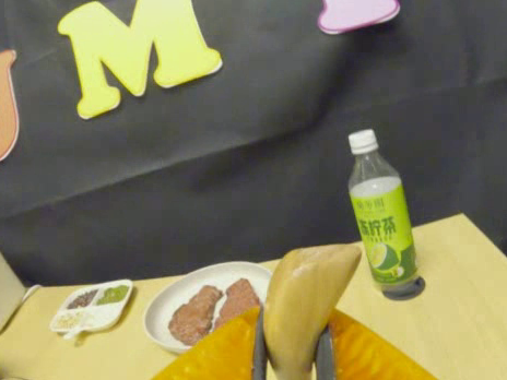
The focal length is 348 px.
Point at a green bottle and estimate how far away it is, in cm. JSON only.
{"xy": [383, 221], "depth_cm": 38.5}
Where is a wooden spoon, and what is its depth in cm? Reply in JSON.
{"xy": [306, 297], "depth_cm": 11.0}
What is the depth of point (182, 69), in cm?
67.6
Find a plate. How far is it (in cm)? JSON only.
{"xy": [164, 310], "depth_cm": 47.0}
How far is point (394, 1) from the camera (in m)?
0.60
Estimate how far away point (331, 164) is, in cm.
70.7
